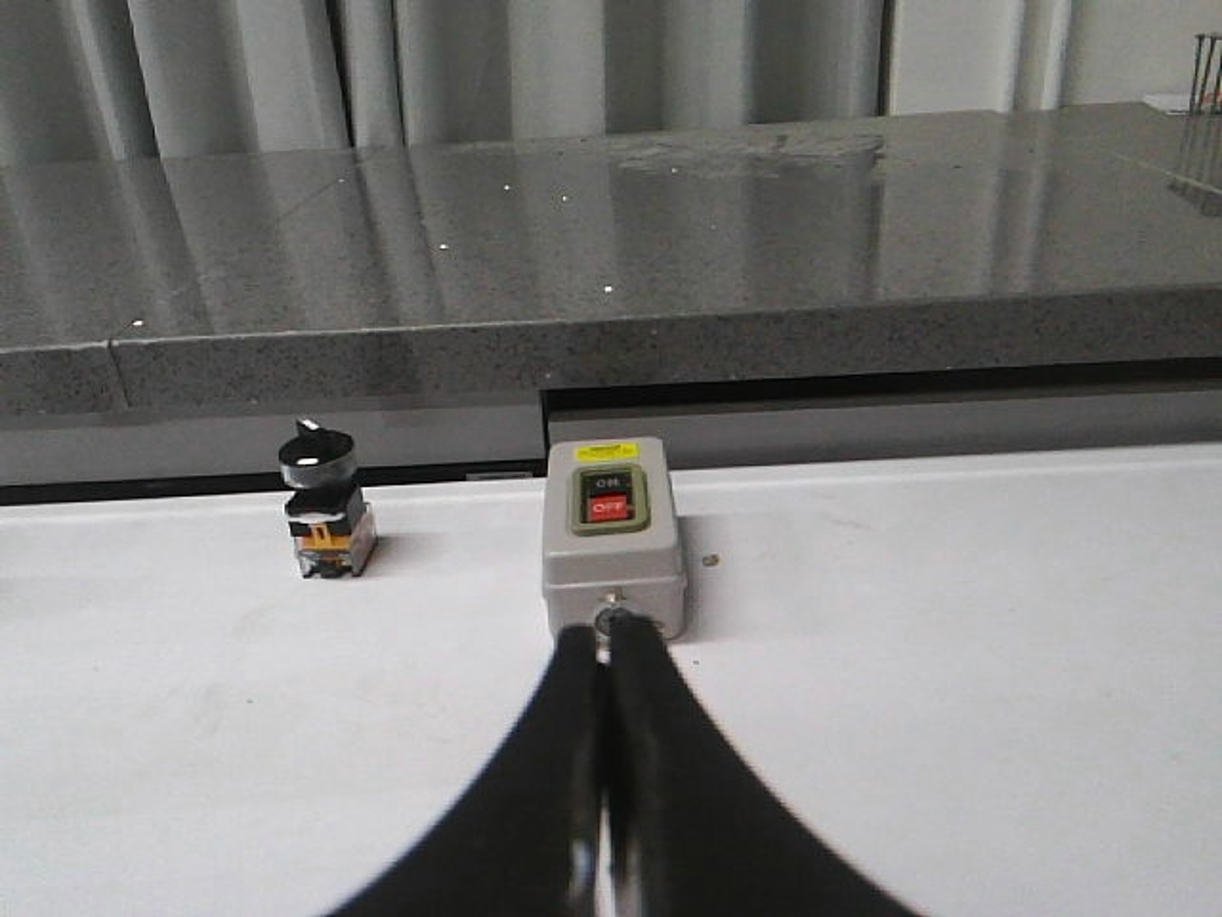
A grasp on the grey switch box requires a jaw opening of about 2 in.
